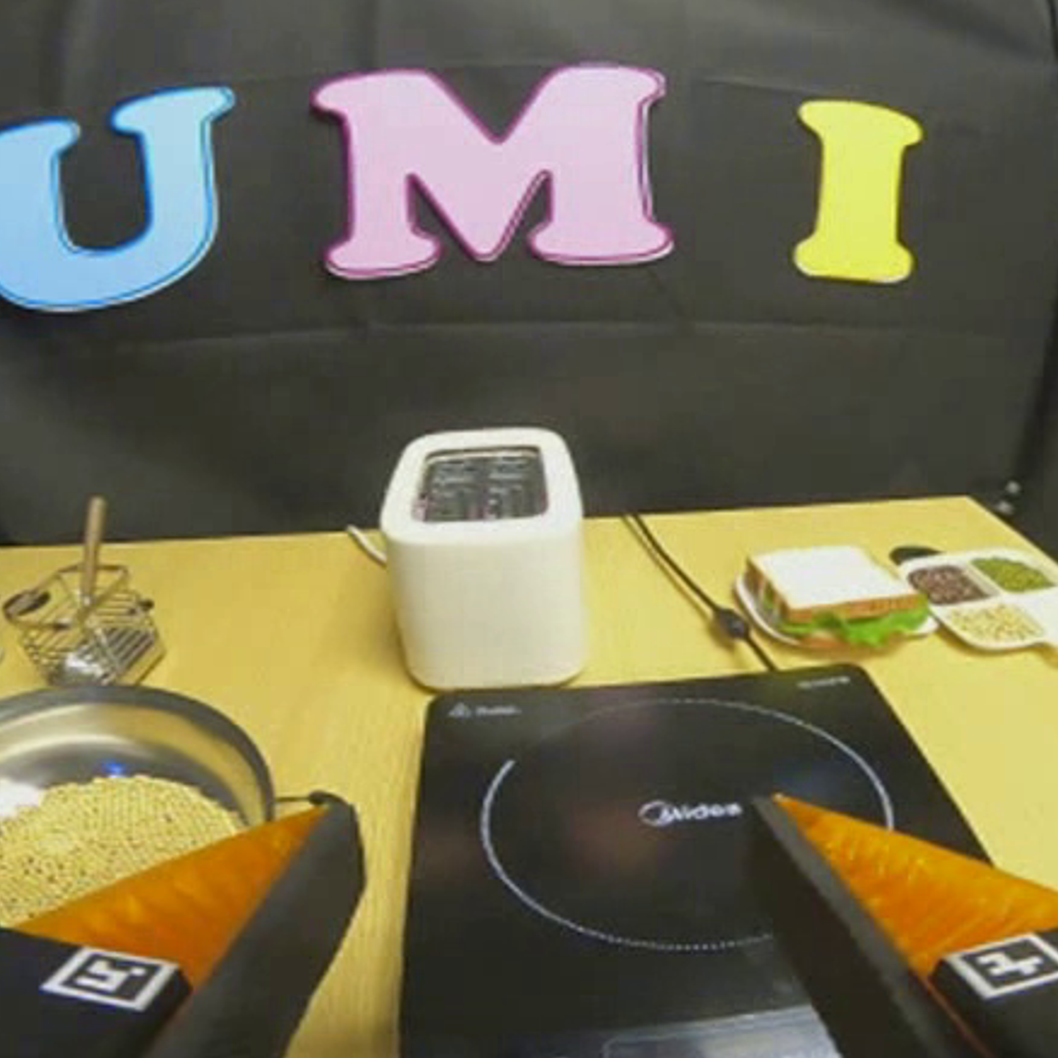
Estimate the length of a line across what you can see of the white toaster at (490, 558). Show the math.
True size ≈ 11.9 cm
Edge pixels: (387, 564), (580, 553)
Apparent size = √((580 - 387)² + (564 - 553)²) = 193 px
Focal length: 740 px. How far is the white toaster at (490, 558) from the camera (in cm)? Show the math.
Depth = focal length · true size / apparent size = 740 · 11.9 / 193 = 45.6 cm
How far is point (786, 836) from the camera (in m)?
0.124
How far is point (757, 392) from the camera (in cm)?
85.4
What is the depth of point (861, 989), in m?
0.080
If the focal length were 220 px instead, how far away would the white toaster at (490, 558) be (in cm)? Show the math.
Depth = focal length · true size / apparent size = 220 · 11.9 / 193 = 13.6 cm
